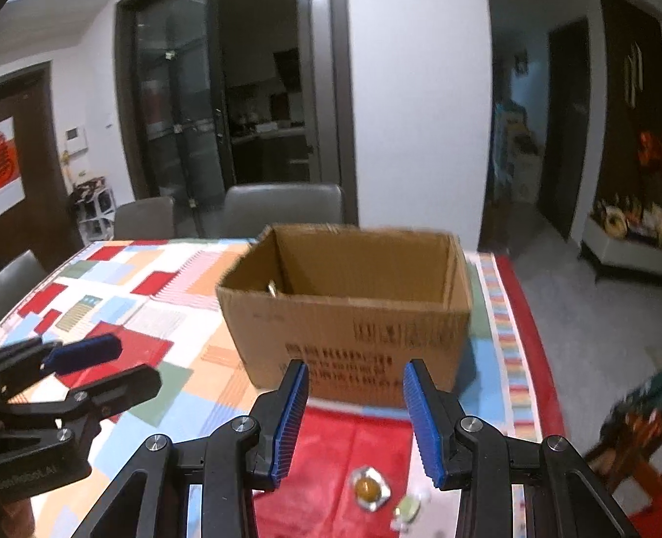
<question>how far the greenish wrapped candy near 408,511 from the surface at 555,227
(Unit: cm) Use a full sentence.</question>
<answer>The estimated distance from the surface at 555,227 to the greenish wrapped candy near 408,511 is 305.4 cm.</answer>
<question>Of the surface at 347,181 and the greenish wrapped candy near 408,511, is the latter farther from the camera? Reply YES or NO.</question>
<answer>NO</answer>
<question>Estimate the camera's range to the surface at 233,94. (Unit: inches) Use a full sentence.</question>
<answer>The camera sees the surface at 233,94 at a depth of 131.6 in.</answer>
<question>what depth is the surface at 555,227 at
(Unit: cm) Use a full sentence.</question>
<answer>The distance between the lens and the surface at 555,227 is 232.0 cm.</answer>
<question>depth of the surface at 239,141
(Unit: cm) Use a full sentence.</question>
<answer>Along the camera's viewing axis, the surface at 239,141 is 302.8 cm out.</answer>
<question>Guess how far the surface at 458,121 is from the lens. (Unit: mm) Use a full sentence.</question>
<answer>Along the camera's viewing axis, the surface at 458,121 is 1073 mm out.</answer>
